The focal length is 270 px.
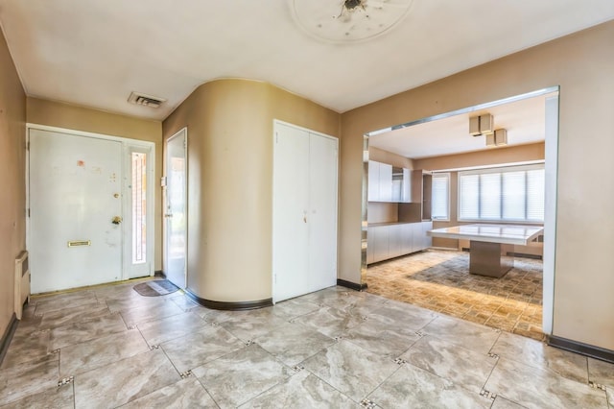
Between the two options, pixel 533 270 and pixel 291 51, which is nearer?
pixel 291 51

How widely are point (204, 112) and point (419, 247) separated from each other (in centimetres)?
613

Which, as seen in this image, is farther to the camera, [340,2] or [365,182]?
[365,182]

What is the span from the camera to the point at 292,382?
184 cm

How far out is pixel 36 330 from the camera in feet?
8.36

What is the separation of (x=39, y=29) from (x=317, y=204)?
3.19m

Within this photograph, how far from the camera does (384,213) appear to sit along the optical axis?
23.2ft

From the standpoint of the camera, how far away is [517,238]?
12.7 ft

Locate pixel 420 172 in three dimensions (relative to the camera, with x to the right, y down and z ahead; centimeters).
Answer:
(313, -88, 734)

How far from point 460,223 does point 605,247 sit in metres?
5.94

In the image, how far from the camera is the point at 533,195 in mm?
6660

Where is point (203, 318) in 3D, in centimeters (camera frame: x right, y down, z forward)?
(-112, 123, 289)

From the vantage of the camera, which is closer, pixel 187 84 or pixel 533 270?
pixel 187 84

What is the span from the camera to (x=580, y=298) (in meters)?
2.22

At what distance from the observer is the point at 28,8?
198cm

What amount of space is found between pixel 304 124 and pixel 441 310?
9.49ft

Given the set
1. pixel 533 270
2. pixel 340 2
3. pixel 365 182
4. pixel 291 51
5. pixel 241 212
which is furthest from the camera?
pixel 533 270

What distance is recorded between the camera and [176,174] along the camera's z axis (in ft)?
13.2

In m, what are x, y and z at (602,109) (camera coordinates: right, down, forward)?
(2.36, -0.75, 2.13)

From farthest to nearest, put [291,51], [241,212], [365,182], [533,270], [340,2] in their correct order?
[533,270], [365,182], [241,212], [291,51], [340,2]

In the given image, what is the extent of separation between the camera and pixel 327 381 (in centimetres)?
185

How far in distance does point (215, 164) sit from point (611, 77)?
3677 mm

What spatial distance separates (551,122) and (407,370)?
8.02 feet
